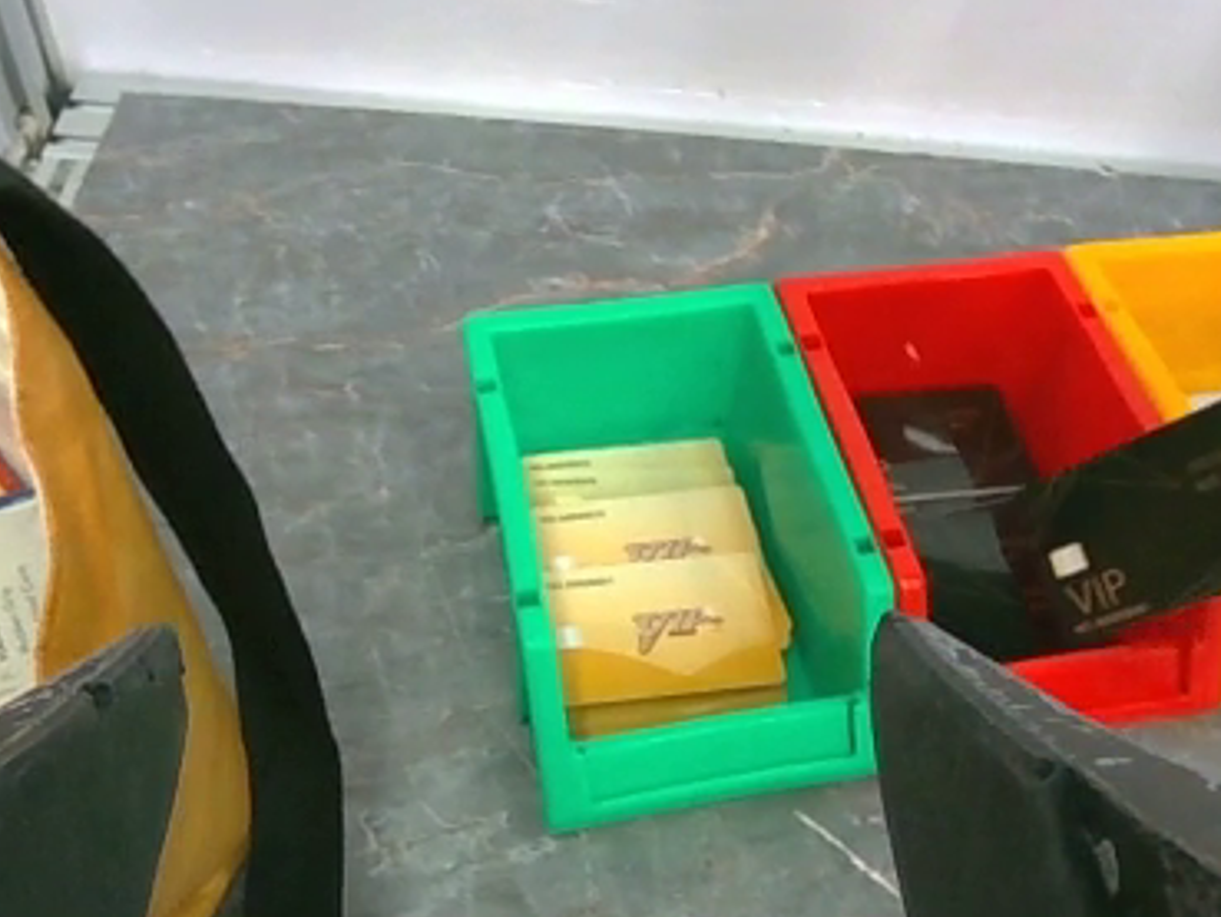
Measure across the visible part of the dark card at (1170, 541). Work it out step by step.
Real size ≈ 5.5 cm
Edge pixels: (1130, 445), (1196, 601)
Apparent size = √((1196 - 1130)² + (601 - 445)²) = 169 px
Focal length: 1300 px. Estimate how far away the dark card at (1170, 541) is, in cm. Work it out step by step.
Distance = focal length × real size / apparent size = 1300 × 5.5 / 169 = 42.3 cm
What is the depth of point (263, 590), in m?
0.358
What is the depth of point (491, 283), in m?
0.606
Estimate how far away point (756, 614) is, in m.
0.478
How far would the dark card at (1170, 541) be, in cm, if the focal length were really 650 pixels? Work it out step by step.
Distance = focal length × real size / apparent size = 650 × 5.5 / 169 = 21.2 cm
